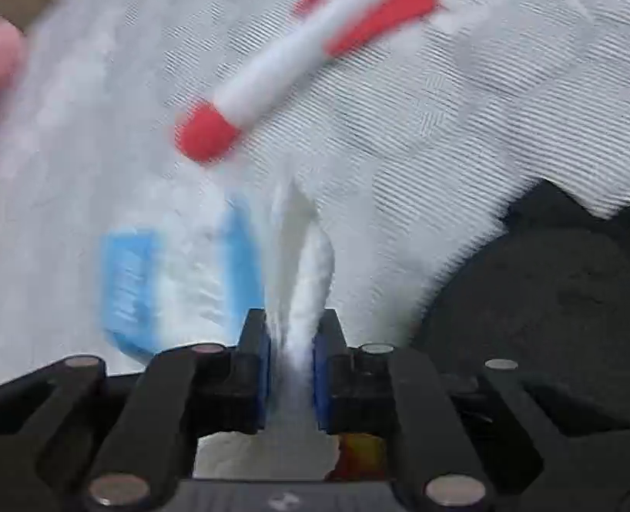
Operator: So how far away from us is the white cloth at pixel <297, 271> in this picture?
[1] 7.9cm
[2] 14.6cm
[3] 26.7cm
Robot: [2] 14.6cm
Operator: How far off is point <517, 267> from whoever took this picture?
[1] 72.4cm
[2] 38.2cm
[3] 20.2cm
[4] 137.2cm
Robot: [3] 20.2cm
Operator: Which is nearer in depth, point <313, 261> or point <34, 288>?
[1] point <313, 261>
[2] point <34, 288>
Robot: [1] point <313, 261>
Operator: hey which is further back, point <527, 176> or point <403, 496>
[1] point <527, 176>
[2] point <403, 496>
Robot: [1] point <527, 176>
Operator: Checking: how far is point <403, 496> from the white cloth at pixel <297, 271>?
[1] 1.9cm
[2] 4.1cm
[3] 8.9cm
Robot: [3] 8.9cm
